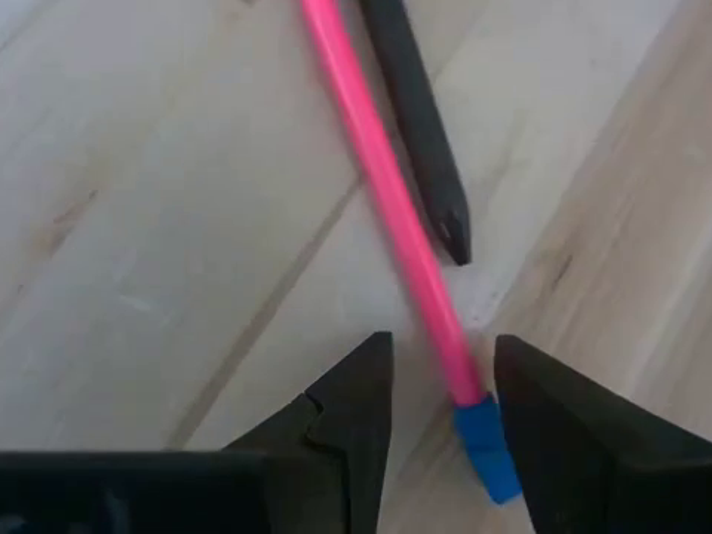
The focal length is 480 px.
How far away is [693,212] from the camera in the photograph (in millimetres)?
122

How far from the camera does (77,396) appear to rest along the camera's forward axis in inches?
3.95

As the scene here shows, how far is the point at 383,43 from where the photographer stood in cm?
10.7

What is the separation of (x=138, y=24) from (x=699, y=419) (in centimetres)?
16.5

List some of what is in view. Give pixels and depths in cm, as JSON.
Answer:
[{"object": "pink pen", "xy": [384, 193], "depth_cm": 10.7}, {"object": "blue cap", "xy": [484, 444], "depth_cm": 10.6}, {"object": "black pen", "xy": [420, 134], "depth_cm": 10.6}]

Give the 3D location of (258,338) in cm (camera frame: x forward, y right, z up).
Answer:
(10.5, -2.0, -1.5)

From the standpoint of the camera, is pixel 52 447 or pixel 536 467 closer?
pixel 536 467

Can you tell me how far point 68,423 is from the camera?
0.327 feet

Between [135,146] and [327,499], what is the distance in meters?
0.085

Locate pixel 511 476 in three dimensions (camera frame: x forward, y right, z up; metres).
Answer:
(0.105, 0.035, -0.048)

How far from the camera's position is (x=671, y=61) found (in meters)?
0.123

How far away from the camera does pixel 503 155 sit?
115 millimetres

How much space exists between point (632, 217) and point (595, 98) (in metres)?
0.032

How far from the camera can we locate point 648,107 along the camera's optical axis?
12.2 cm

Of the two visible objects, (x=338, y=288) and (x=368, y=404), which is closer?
(x=368, y=404)

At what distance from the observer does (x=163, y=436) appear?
0.334 ft
